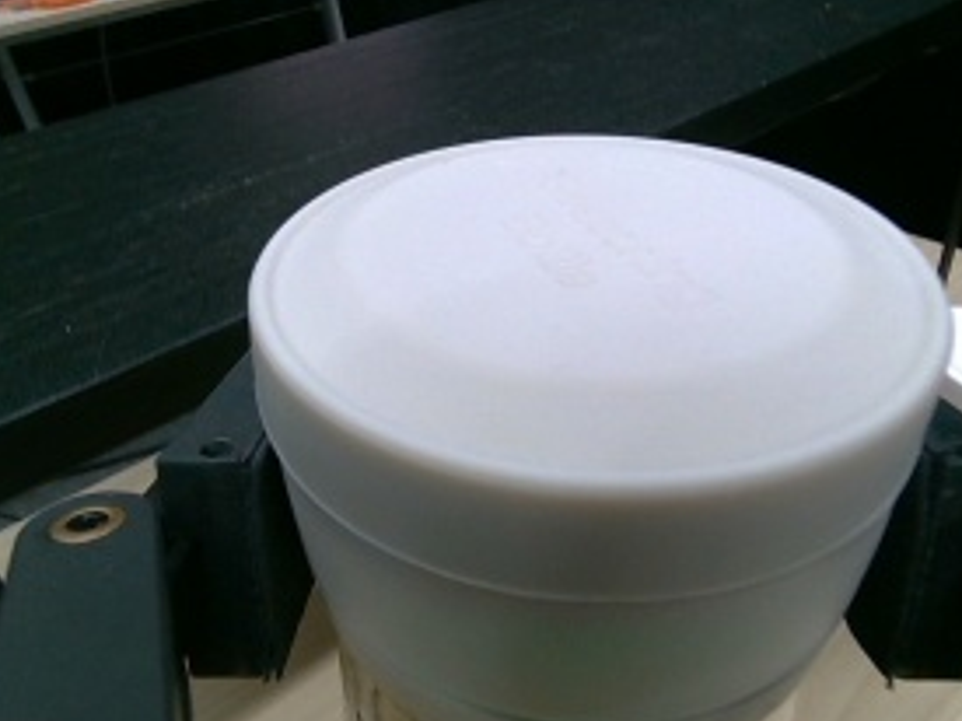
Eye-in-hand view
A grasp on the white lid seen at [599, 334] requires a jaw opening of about 56 mm.
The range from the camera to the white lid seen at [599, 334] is 63 mm.
